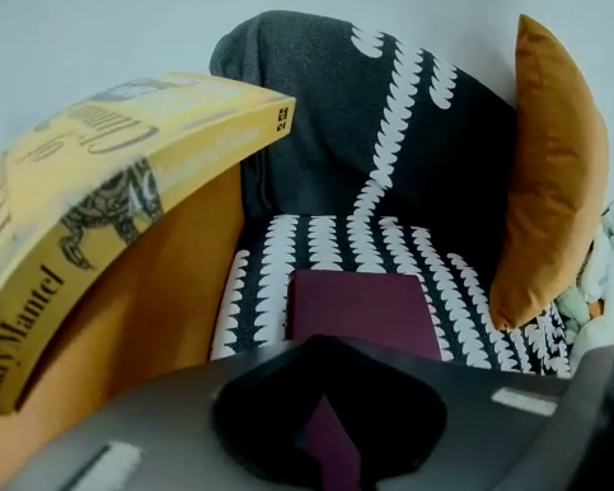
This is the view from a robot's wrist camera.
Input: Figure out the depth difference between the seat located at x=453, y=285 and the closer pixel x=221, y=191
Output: 6 cm behind.
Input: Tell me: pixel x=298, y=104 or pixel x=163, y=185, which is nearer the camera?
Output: Pixel x=163, y=185 is the nearer one.
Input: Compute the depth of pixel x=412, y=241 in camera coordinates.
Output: The depth is 32 cm.
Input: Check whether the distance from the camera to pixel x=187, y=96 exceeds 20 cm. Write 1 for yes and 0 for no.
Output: 0
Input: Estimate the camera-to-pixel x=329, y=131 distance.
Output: Pixel x=329, y=131 sits about 24 cm away.
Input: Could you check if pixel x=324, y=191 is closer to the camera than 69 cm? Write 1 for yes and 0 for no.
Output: 1
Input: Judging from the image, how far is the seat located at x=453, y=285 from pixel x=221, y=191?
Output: Just about 36 cm.
